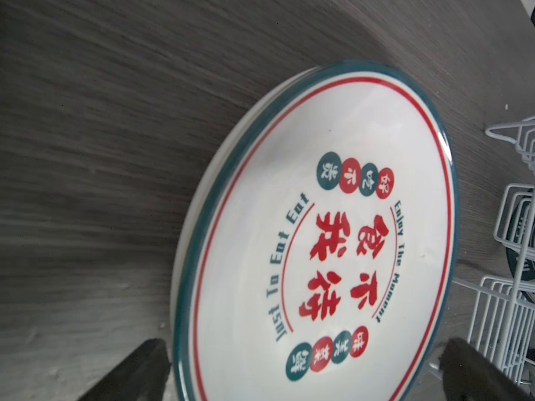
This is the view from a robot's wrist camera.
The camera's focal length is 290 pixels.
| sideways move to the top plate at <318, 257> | right 1 centimetre |
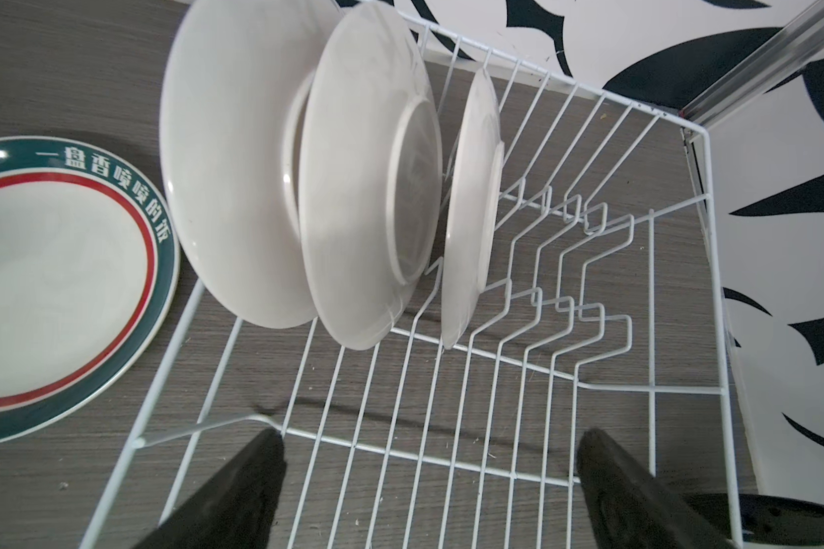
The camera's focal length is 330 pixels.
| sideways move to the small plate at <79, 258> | left 28 centimetres |
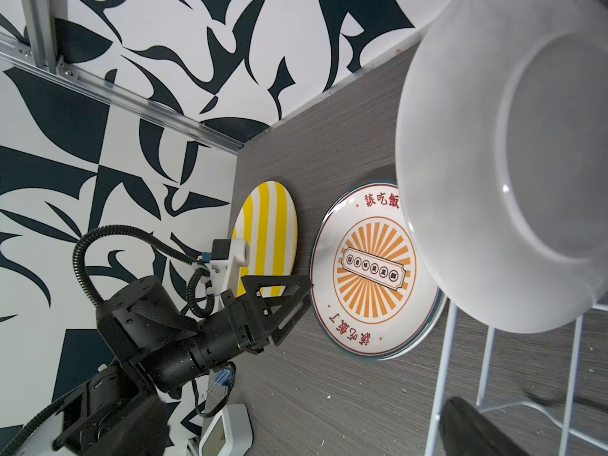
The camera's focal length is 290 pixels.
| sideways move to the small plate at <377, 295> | right 8 centimetres |
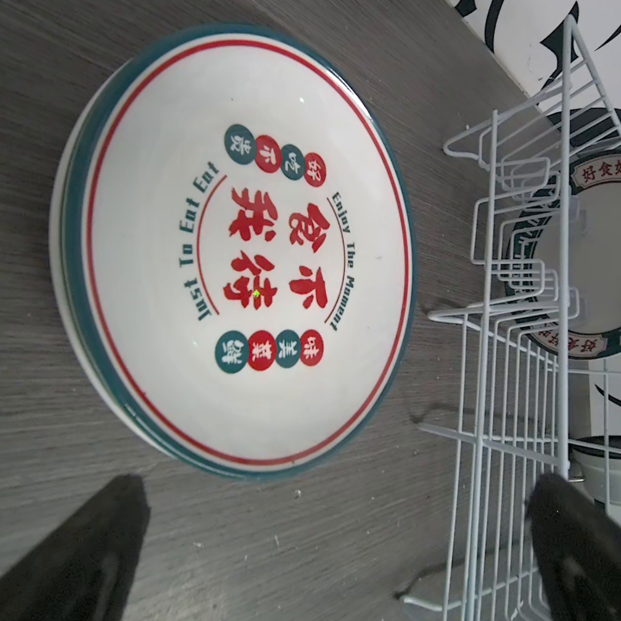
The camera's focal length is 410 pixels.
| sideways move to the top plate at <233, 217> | left 5 centimetres |
